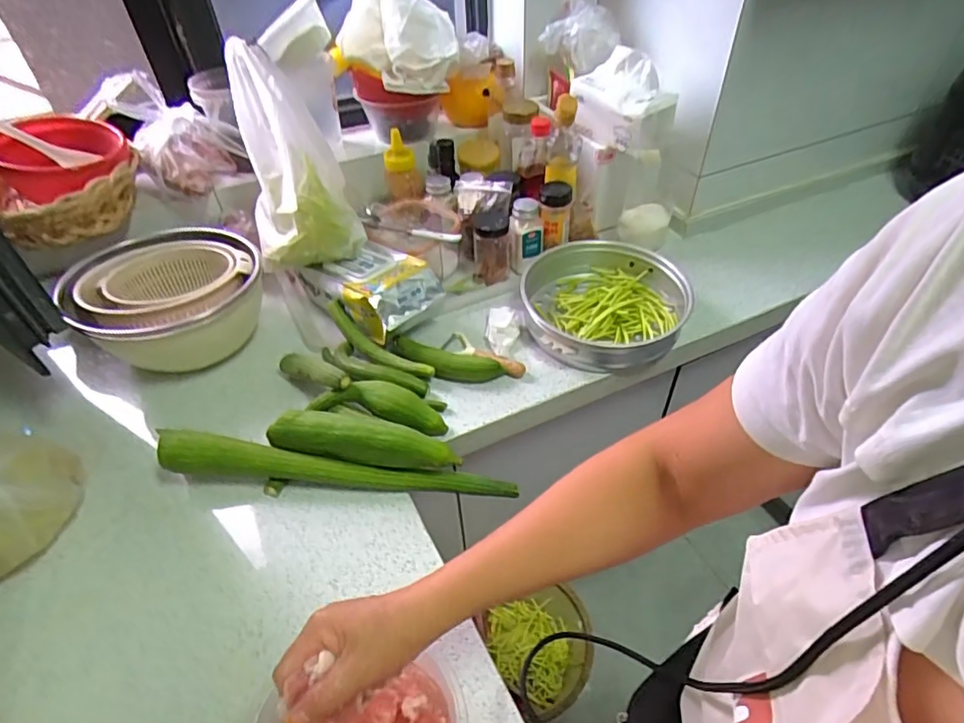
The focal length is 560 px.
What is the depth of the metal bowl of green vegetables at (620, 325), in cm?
86.4
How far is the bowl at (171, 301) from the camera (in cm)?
80.4
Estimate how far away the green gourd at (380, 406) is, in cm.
73.5
